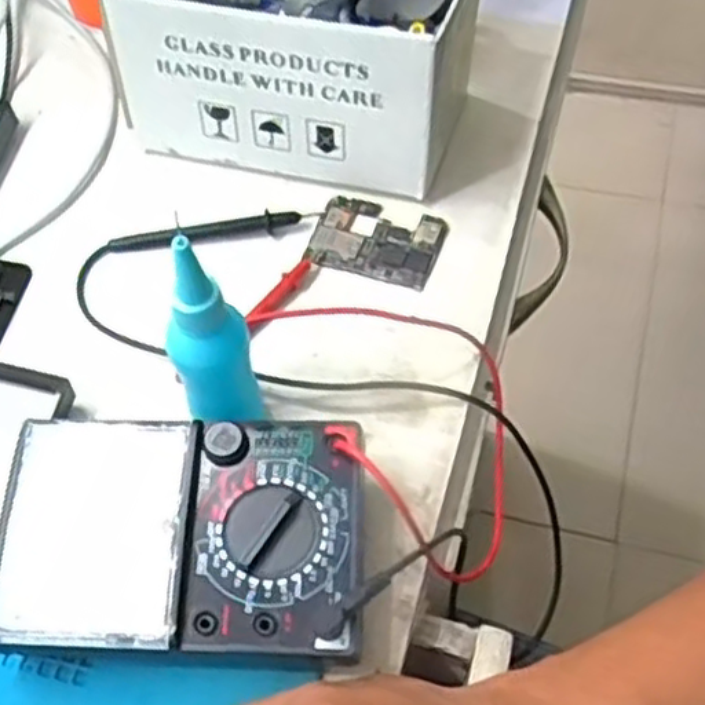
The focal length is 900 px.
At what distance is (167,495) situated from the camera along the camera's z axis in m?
0.363

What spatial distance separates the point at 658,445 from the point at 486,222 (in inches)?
36.99

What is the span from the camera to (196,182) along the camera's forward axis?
1.783 ft

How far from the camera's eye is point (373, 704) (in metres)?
0.314

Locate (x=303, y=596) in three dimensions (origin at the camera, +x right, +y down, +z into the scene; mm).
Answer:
(-19, 96, 344)

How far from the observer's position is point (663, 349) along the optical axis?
1.393 metres

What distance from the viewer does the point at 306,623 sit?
0.338 m

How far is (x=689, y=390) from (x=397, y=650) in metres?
1.107

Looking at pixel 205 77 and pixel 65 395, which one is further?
pixel 205 77

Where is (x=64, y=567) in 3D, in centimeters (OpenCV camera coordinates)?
(-11.7, 8.7, 35.1)

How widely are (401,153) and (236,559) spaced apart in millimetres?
240

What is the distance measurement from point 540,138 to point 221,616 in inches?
13.51

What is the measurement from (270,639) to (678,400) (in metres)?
1.154

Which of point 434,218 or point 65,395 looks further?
point 434,218

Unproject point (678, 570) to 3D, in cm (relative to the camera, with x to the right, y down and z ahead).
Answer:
(41.4, 28.0, 115.5)

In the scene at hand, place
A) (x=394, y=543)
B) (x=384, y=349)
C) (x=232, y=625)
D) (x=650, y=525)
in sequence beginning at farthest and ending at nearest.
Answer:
(x=650, y=525) > (x=384, y=349) > (x=394, y=543) > (x=232, y=625)

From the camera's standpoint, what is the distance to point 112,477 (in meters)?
0.368

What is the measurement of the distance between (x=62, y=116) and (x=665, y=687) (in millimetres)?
457

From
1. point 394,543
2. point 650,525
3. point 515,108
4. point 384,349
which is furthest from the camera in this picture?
point 650,525

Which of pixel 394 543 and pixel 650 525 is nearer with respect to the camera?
pixel 394 543

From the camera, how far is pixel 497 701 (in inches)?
13.07

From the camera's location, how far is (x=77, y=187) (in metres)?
0.530

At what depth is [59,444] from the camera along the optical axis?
37.6 cm
